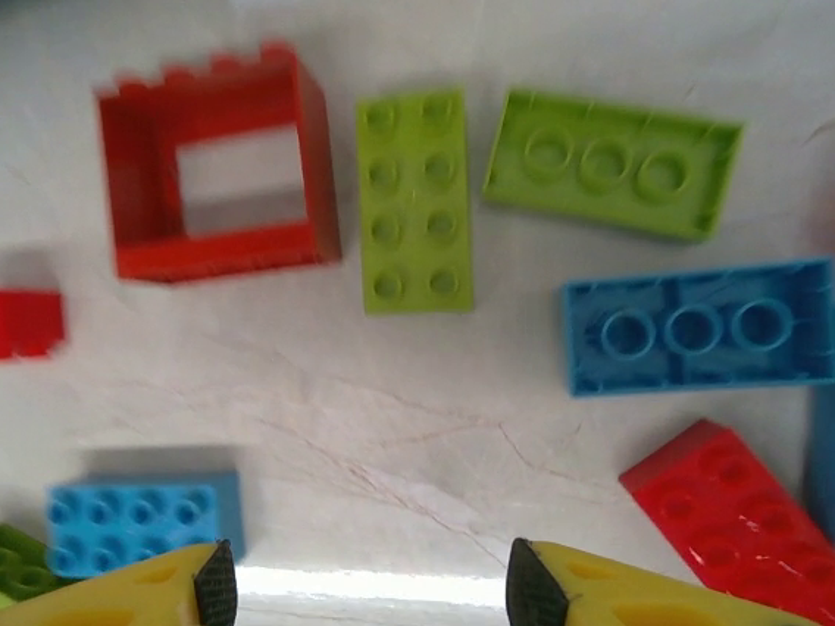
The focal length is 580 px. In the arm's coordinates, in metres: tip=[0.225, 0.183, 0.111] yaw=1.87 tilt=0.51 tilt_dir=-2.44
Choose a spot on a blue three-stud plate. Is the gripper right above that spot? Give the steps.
Blue three-stud plate: pixel (704, 326)
Where the gripper would land: (432, 463)
Offset right in the image ~ 0.075 m
Offset up in the image ~ 0.042 m
Image right, in the arm's axes = (cos(yaw), sin(yaw)) = (cos(1.87), sin(1.87)) = (-0.295, 0.956)
Image up, in the arm's axes = (-sin(yaw), cos(yaw)) = (-0.956, -0.295)
Move = offset right * image right + offset up * image up = 0.075 * (-0.295, 0.956) + 0.042 * (-0.956, -0.295) = (-0.062, 0.059) m
New position = tip + move = (0.225, 0.183) + (-0.062, 0.059) = (0.163, 0.242) m
Distance to move = sqrt((-0.062)**2 + 0.059**2) = 0.086 m
Lined up (within 0.02 m)? 0.086 >= 0.02, so no
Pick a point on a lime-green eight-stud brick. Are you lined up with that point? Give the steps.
Lime-green eight-stud brick: pixel (413, 199)
Where the gripper would land: (432, 463)
Offset right in the image ~ -0.001 m
Offset up in the image ~ 0.080 m
Image right, in the arm's axes = (cos(yaw), sin(yaw)) = (cos(1.87), sin(1.87)) = (-0.295, 0.956)
Image up, in the arm's axes = (-sin(yaw), cos(yaw)) = (-0.956, -0.295)
Move = offset right * image right + offset up * image up = -0.001 * (-0.295, 0.956) + 0.080 * (-0.956, -0.295) = (-0.076, -0.025) m
New position = tip + move = (0.225, 0.183) + (-0.076, -0.025) = (0.149, 0.158) m
Distance to move = sqrt((-0.076)**2 + (-0.025)**2) = 0.080 m
Lined up (within 0.02 m)? 0.080 >= 0.02, so no
